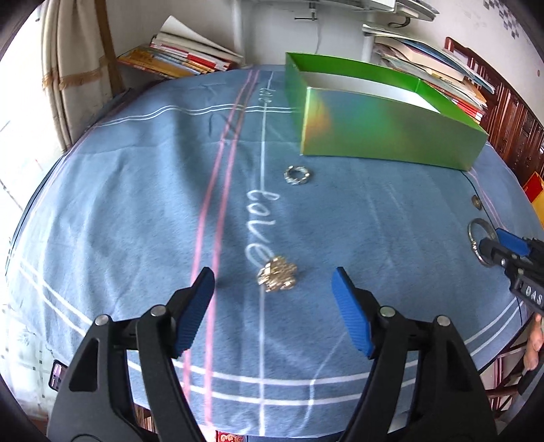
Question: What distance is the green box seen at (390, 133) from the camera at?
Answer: 17.5 centimetres

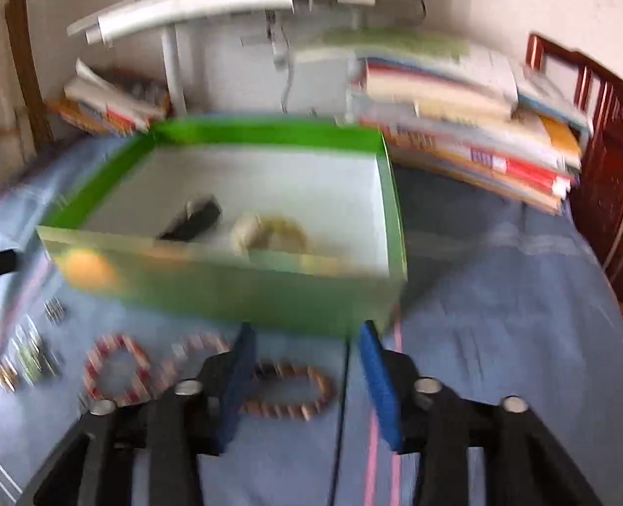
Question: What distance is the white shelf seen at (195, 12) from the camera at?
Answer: 21.7 centimetres

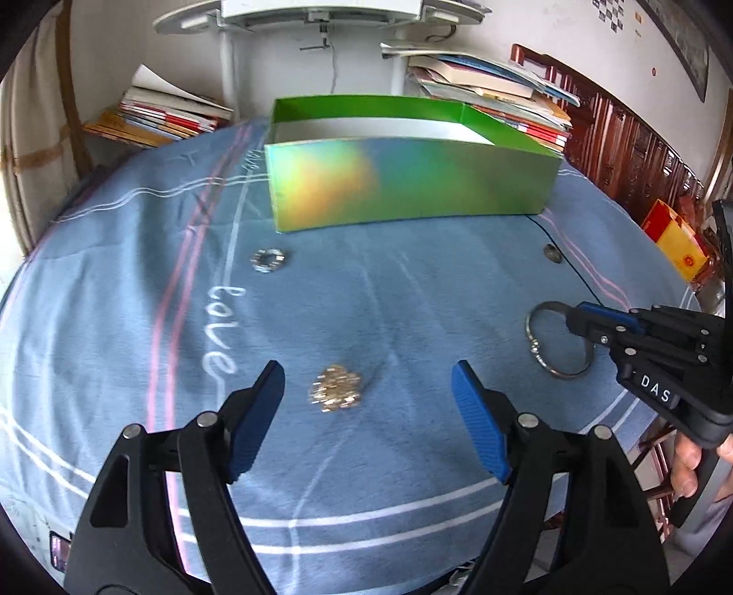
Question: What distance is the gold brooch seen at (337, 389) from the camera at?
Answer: 13.3 centimetres

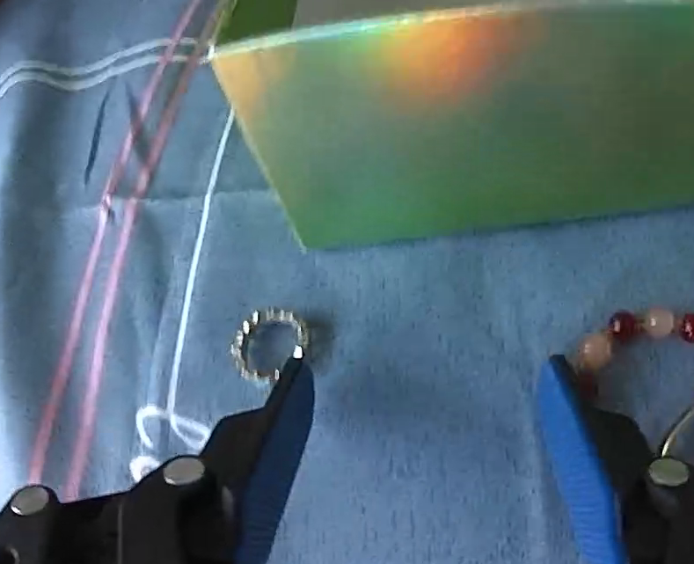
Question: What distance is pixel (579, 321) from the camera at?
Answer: 13.1 centimetres

